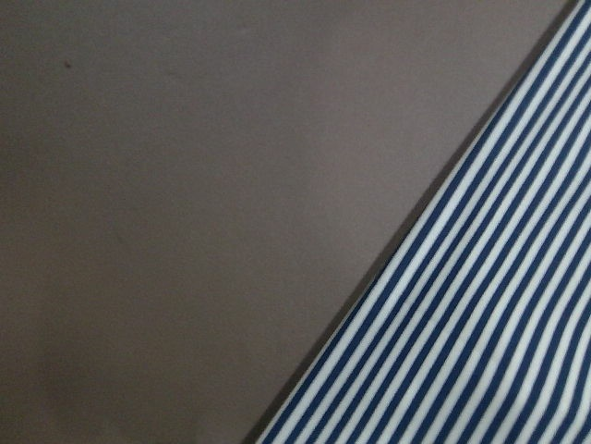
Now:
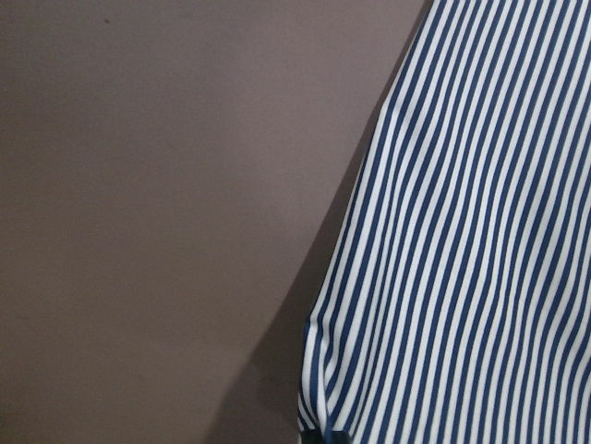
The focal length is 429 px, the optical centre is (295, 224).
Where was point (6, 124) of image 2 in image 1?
out of view
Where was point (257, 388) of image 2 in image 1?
out of view
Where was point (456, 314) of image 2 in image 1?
out of view
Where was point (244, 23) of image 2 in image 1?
[242, 93]
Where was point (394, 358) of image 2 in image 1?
out of view
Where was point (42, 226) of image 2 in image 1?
out of view
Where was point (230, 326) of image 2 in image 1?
out of view
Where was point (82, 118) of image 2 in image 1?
[11, 185]
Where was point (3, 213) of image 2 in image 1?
out of view
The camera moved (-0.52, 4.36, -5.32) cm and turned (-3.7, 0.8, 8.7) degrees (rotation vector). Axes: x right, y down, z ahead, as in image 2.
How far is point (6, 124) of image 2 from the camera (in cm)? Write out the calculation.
Match in image 1: out of view, so can't triangulate
Depth by eye ≈ 20.9 cm
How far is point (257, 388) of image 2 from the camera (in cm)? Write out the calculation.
Match in image 1: out of view, so can't triangulate
Depth by eye ≈ 20.4 cm
